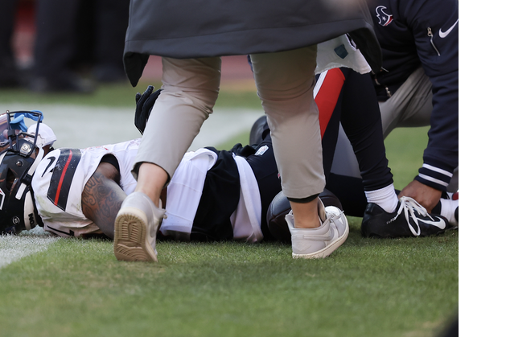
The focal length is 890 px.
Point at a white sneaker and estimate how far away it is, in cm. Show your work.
Position in the image: (137, 228)
Endpoints: (132, 260), (141, 193)
Span in pixels = √((141 - 132)² + (260 - 193)²) = 68 px
Actual span ≈ 15.6 cm
Depth = focal length × actual span / span in pixels = 890 × 15.6 / 68 = 204.2 cm
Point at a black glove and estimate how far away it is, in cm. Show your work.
Position in the image: (145, 107)
Endpoints: (137, 129), (151, 85)
Span in pixels = √((151 - 137)² + (129 - 85)²) = 46 px
Actual span ≈ 12.5 cm
Depth = focal length × actual span / span in pixels = 890 × 12.5 / 46 = 241.8 cm
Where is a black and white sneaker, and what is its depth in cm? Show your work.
Position in the image: (401, 221)
Endpoints: (362, 221), (447, 221)
Span in pixels = 447 - 362 = 85 px
Actual span ≈ 24.8 cm
Depth = focal length × actual span / span in pixels = 890 × 24.8 / 85 = 259.7 cm
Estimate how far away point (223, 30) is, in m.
1.955
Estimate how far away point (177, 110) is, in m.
2.094
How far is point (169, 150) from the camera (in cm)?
206.9
